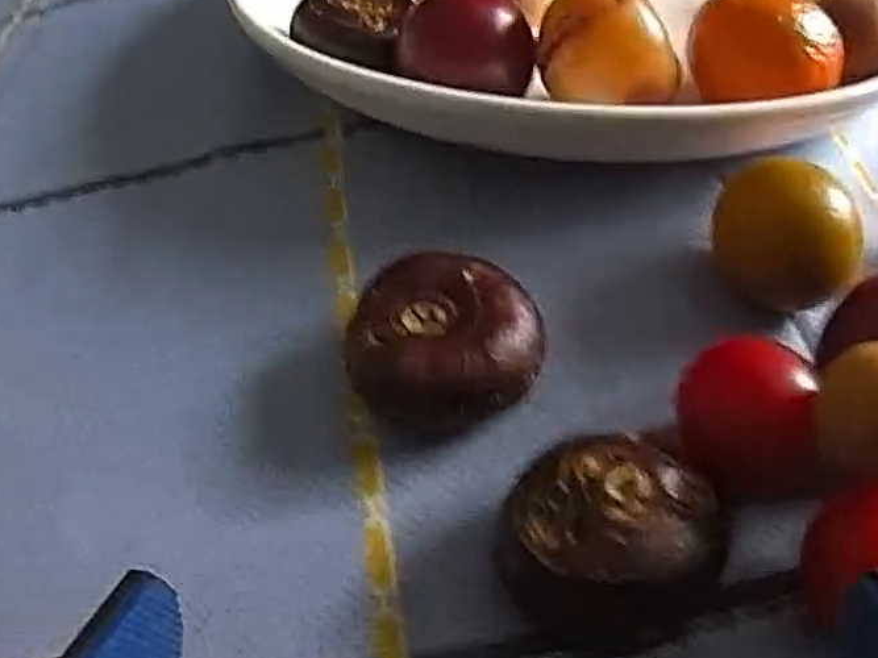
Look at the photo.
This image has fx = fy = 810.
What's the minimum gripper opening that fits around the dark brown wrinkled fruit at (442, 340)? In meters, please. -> 0.041 m.
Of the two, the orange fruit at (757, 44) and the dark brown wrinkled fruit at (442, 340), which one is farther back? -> The orange fruit.
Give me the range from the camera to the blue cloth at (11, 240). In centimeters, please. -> 21.4 cm.
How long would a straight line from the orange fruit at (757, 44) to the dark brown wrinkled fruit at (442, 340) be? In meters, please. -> 0.123 m.
